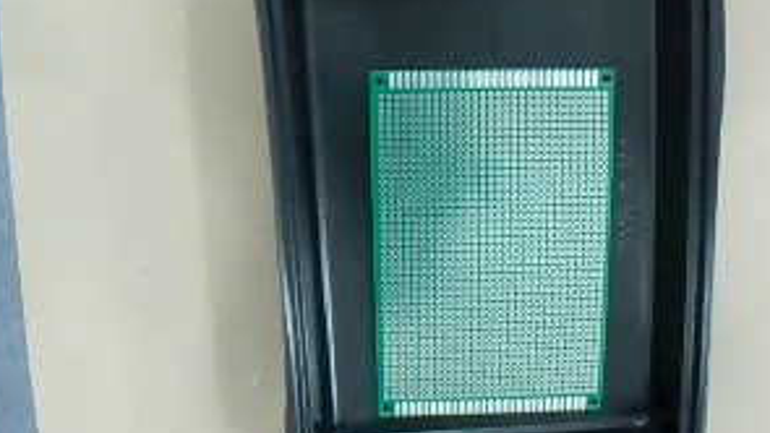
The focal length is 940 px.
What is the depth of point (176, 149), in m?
0.305
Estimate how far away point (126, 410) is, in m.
0.333
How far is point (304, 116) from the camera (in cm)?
28.6
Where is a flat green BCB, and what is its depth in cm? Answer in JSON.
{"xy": [494, 241], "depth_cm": 30.9}
